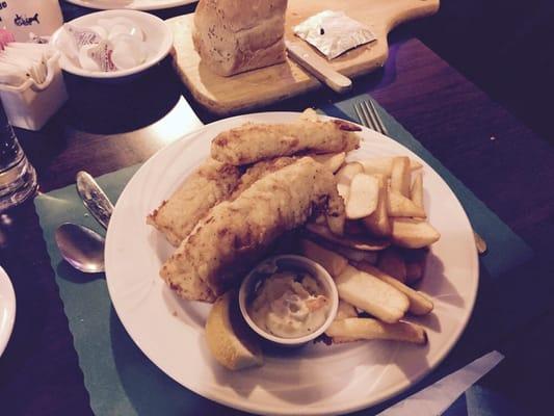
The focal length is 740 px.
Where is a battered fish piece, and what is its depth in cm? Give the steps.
Location: (247, 230)
Edge pixels: (173, 288), (324, 167)
Size in the image = sqrt((324 - 173)**2 + (288 - 167)**2) = 193 px
True size ~ 13.7 cm
Distance from the camera = focal length * true size / size in the image = 740 * 13.7 / 193 = 52.5 cm
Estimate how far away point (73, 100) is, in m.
0.71
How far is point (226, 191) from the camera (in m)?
0.58
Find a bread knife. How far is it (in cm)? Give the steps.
Location: (318, 67)
Edge pixels: (285, 42), (348, 89)
Size in the image = sqrt((348 - 285)**2 + (89 - 42)**2) = 79 px
True size ~ 7.7 cm
Distance from the camera = focal length * true size / size in the image = 740 * 7.7 / 79 = 72.1 cm
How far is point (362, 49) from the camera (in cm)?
77.0
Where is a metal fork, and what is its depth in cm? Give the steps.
Location: (379, 127)
Edge pixels: (358, 103), (485, 252)
Size in the image = sqrt((485 - 358)**2 + (252 - 103)**2) = 196 px
True size ~ 18.3 cm
Distance from the camera = focal length * true size / size in the image = 740 * 18.3 / 196 = 69.1 cm
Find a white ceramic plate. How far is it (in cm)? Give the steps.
Location: (151, 42)
Edge pixels: (59, 51), (173, 35)
Size in the image = sqrt((173 - 59)**2 + (51 - 35)**2) = 115 px
True size ~ 11.5 cm
Distance from the camera = focal length * true size / size in the image = 740 * 11.5 / 115 = 74.0 cm
